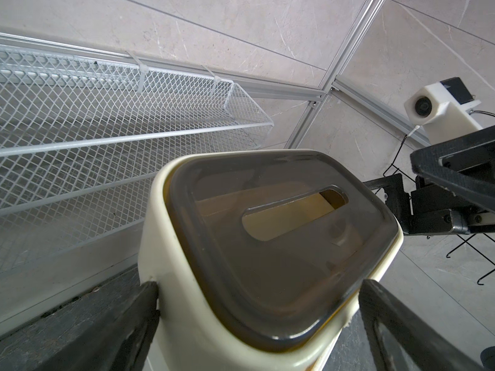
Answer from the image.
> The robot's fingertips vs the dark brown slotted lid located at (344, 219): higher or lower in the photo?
lower
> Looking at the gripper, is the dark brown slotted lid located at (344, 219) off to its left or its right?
right
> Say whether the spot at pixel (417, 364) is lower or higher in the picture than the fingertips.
lower
